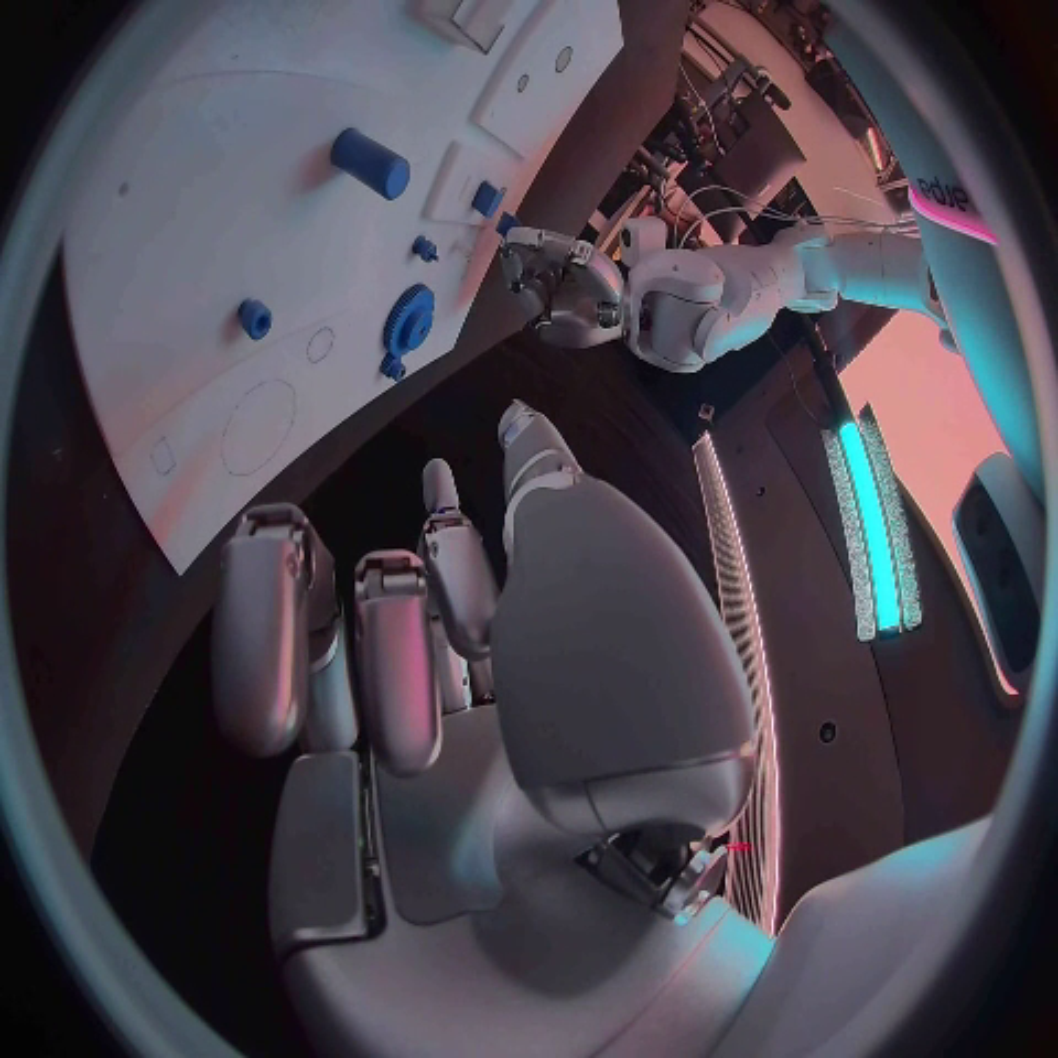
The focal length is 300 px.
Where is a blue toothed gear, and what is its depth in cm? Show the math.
Location: (408, 320)
Edge pixels: (383, 373), (426, 288)
Size in the image = √((426 - 383)² + (373 - 288)²) = 95 px
Real size ≈ 7.6 cm
Distance from the camera = focal length × real size / size in the image = 300 × 7.6 / 95 = 24.0 cm
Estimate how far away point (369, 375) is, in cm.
24.9
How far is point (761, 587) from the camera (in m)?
1.335
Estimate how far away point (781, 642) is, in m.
1.090
